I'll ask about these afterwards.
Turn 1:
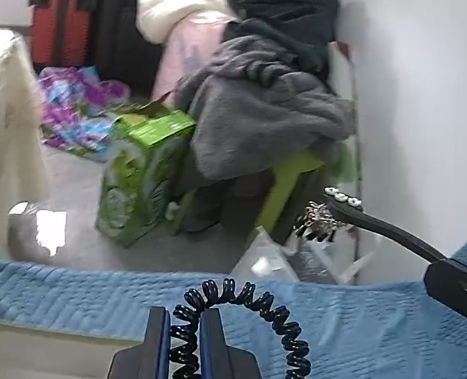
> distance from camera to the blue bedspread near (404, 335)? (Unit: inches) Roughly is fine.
22 in
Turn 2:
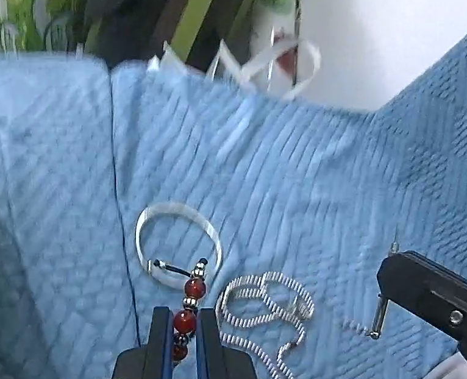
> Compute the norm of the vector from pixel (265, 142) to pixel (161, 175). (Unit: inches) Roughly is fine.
5 in
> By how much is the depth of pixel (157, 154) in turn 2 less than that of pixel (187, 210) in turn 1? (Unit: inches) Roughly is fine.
28 in
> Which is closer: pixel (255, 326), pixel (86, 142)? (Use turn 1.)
pixel (255, 326)
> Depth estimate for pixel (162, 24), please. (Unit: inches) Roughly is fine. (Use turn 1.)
44 in
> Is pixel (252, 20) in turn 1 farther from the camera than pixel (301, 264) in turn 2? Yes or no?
yes
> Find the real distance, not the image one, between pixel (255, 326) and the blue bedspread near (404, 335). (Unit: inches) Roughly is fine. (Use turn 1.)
11 in
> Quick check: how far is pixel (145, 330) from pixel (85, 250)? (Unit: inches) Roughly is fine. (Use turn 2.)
3 in
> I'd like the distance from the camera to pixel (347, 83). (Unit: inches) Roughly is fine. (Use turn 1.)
40 in
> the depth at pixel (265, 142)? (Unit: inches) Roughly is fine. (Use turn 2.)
15 in
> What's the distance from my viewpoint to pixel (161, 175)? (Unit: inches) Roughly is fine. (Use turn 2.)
12 in
